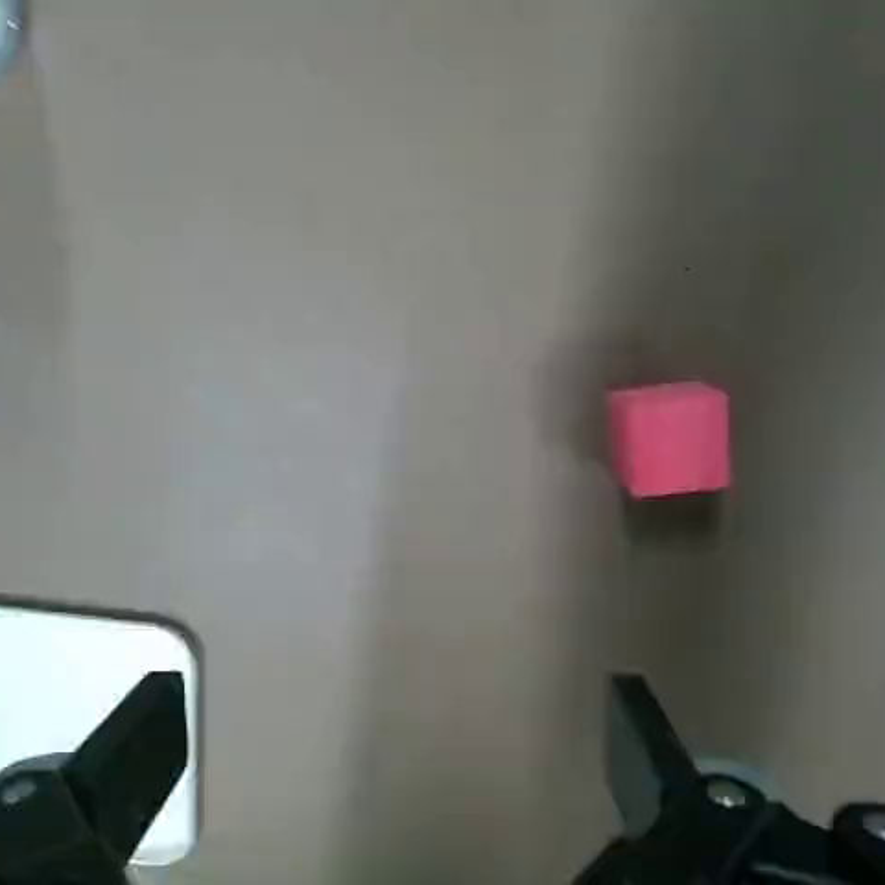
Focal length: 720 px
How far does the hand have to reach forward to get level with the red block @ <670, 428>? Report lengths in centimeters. About 29cm.
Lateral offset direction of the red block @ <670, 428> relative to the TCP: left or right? Right.
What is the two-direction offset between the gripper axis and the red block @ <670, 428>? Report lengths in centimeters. Right: 14cm; up: 3cm.
